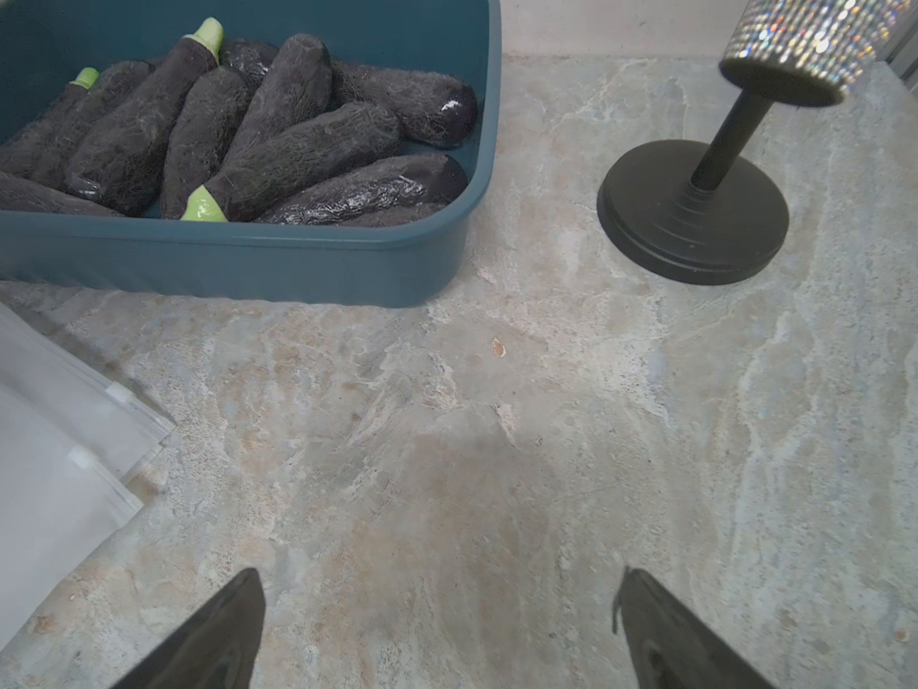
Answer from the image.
If you stood in front of the camera facing into its lens, which hand would be on the side of the tub near column 265, row 262: left or right?
Answer: right
To get the tub near column 265, row 262 out of the picture by the longest sideways route, do I slide it right or left?
Answer: right
